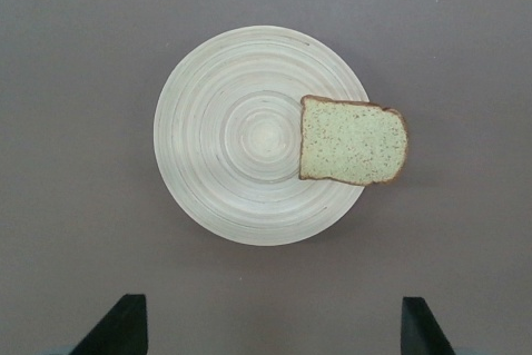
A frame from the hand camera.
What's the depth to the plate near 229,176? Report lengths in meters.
0.614 m

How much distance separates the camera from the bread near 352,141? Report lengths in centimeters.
56.3 cm

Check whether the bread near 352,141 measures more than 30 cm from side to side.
Nope

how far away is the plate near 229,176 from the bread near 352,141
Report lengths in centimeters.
18.3 cm

